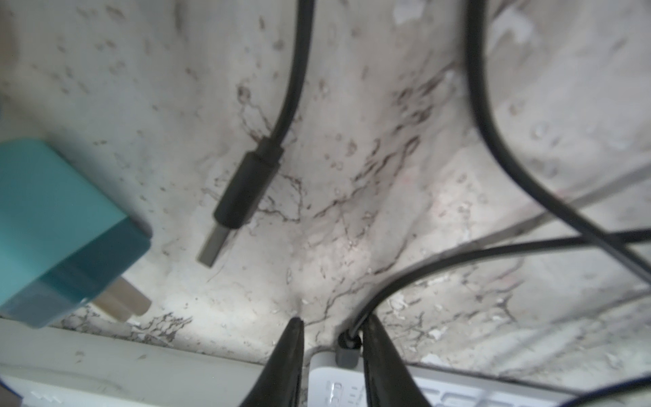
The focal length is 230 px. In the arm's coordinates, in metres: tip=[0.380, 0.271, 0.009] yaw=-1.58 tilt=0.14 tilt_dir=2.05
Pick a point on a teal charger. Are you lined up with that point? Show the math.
Teal charger: pixel (71, 242)
Where the gripper would land: (329, 321)
Gap right in the picture ≈ -0.073 m
Gap up in the picture ≈ 0.049 m
Picture right, in the arm's axes = (cos(yaw), sin(yaw)) = (cos(-1.58), sin(-1.58)) = (-0.009, -1.000)
Picture up, in the arm's axes = (-sin(yaw), cos(yaw)) = (1.000, -0.009)
Move = gap right * picture right + gap up * picture up = -0.073 * (-0.009, -1.000) + 0.049 * (1.000, -0.009) = (0.050, 0.073) m
New position = tip + move = (0.380, 0.271) + (0.050, 0.073) = (0.430, 0.344) m
Distance to move = sqrt(0.050^2 + 0.073^2) = 0.088 m
Lined up (within 0.02 m)? 0.088 >= 0.02, so no
